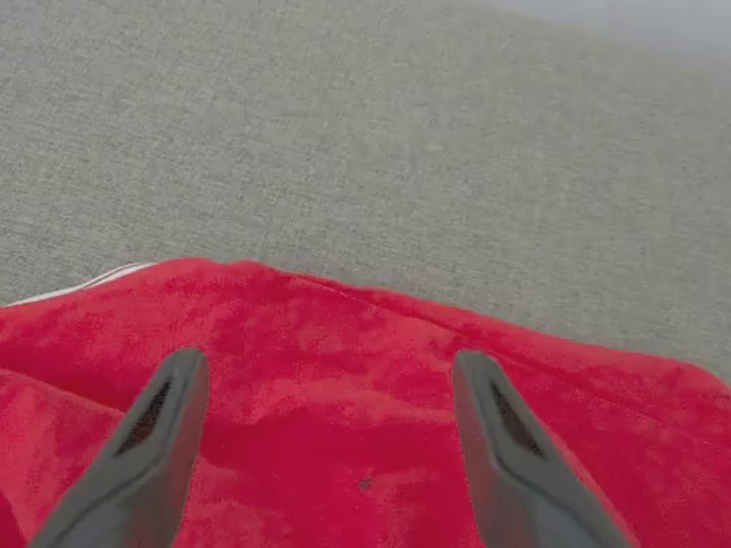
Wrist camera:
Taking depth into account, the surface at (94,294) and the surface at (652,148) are 0.256 m apart.
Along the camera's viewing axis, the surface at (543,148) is 0.298 m out.
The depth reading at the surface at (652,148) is 0.312 m.
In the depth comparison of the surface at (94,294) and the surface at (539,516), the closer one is the surface at (539,516).
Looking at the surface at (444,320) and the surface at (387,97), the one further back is the surface at (387,97).
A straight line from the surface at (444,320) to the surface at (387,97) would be 0.114 m long.
